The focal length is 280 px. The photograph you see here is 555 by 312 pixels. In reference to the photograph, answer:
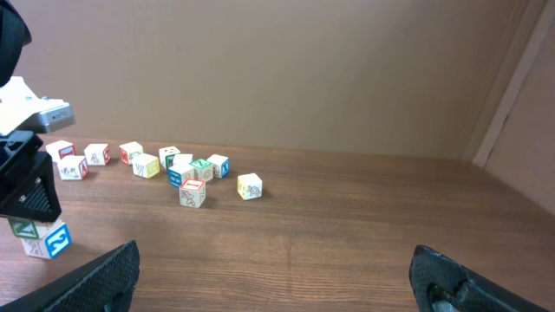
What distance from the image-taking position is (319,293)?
0.984ft

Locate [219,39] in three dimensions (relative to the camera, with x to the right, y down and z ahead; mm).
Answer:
(-107, -226, 547)

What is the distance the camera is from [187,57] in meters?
0.558

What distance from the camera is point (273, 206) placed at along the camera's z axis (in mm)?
434

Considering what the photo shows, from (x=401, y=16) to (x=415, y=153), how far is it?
311 millimetres

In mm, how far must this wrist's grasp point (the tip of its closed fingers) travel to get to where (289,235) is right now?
294

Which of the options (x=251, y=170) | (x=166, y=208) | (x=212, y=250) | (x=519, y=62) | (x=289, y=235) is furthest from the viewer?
(x=519, y=62)

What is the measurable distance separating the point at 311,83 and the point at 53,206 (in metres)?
0.478

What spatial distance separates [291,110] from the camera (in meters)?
0.615

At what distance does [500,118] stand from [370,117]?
28.7cm

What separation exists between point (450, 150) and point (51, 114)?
760mm

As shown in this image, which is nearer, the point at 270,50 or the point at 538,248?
the point at 538,248

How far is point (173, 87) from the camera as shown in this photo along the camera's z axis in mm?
582

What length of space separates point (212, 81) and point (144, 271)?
0.393m

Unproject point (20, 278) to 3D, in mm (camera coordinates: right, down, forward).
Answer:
(-258, 125, 283)

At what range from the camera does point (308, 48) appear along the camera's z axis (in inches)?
22.14

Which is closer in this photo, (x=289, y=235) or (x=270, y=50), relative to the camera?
(x=289, y=235)

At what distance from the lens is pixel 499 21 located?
0.557 m

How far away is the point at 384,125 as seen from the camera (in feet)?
2.101

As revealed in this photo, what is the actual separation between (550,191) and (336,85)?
43.5 centimetres

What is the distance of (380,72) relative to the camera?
58.9 cm

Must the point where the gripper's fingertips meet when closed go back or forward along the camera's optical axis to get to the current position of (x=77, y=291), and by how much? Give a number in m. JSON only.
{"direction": "back", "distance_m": 0.028}

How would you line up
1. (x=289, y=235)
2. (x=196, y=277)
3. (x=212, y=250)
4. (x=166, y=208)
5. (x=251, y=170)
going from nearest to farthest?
(x=196, y=277) → (x=212, y=250) → (x=289, y=235) → (x=166, y=208) → (x=251, y=170)

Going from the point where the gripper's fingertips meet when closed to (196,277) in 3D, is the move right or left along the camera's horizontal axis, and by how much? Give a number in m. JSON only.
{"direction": "left", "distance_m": 0.085}

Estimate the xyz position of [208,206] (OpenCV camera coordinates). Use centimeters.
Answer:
(-9.9, 7.7, 41.9)

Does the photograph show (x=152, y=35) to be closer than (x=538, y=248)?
No

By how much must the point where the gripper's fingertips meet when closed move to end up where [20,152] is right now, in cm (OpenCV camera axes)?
(-21.5, -3.7, 14.1)
